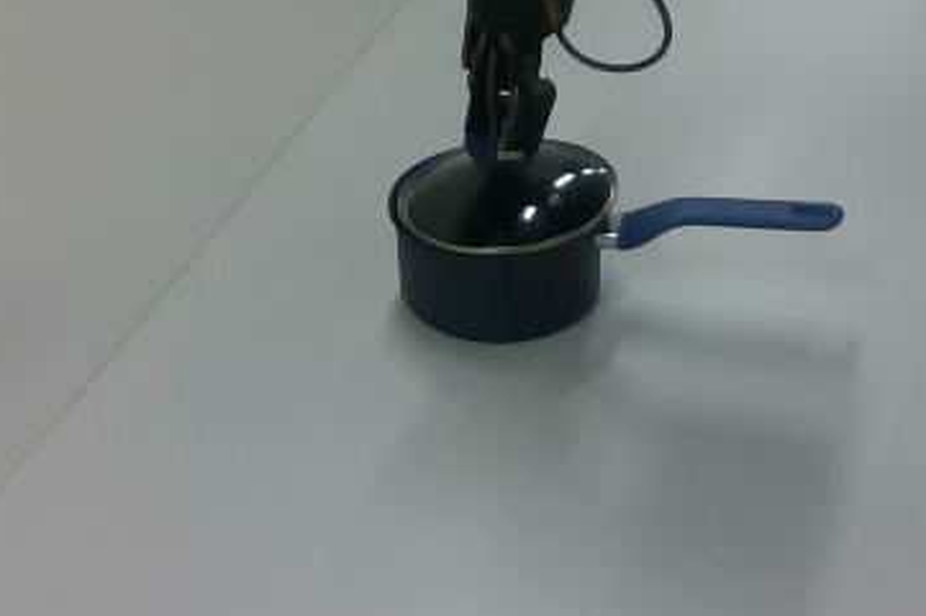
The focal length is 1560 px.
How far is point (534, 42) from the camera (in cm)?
107.2
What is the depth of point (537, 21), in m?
1.061
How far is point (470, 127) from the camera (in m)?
1.192
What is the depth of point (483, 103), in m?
1.180
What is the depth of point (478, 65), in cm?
114.4
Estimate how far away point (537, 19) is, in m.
1.059
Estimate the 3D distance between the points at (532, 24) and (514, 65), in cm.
3.2
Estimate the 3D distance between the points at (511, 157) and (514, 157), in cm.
0.2
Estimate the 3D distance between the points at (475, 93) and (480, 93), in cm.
0.4
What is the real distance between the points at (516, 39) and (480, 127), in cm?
13.3
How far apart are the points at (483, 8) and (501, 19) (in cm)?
1.5
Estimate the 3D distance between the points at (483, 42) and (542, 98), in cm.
7.8
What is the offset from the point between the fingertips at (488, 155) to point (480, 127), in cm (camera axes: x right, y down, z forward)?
-0.5, -2.3, 1.8
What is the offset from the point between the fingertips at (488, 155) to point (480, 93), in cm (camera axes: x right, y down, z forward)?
-0.6, -4.6, -0.3
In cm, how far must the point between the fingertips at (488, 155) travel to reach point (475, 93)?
4.7
